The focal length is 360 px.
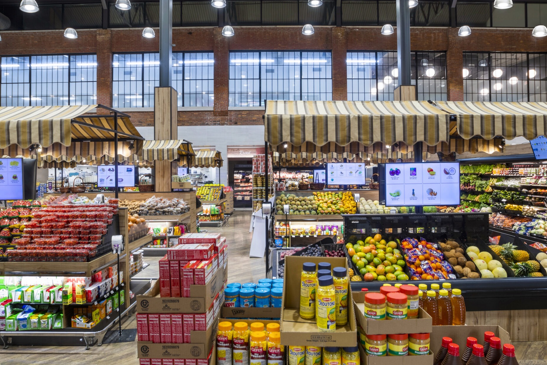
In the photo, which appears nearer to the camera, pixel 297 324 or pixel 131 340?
pixel 297 324

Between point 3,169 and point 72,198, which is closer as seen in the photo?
point 3,169

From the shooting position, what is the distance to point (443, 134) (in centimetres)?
361

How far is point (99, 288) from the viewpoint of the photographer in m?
3.99

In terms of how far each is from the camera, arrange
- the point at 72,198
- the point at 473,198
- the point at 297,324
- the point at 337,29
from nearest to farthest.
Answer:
the point at 297,324
the point at 72,198
the point at 473,198
the point at 337,29

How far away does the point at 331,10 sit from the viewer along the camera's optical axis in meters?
14.5

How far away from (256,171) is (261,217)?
10.8 ft

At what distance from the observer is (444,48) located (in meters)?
14.5

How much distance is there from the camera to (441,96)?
14776 mm

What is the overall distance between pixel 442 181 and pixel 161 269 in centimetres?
362

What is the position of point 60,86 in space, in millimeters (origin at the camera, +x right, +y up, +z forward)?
(-9122, 4150, 15571)

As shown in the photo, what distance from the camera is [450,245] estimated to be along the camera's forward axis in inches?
161

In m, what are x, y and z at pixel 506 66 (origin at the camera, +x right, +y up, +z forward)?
(9.95, 4.95, 14.63)

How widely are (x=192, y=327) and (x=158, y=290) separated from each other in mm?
339

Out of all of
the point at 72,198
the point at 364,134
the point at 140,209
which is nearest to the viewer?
the point at 364,134

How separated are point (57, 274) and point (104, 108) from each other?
1837 millimetres

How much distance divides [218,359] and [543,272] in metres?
3.63

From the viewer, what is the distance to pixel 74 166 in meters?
12.8

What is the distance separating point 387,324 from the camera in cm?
171

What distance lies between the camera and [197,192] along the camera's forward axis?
519 inches

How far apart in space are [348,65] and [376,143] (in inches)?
337

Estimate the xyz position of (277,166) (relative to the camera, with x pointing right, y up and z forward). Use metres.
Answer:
(0.09, 0.36, 7.84)

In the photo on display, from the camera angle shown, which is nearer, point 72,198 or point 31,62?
point 72,198
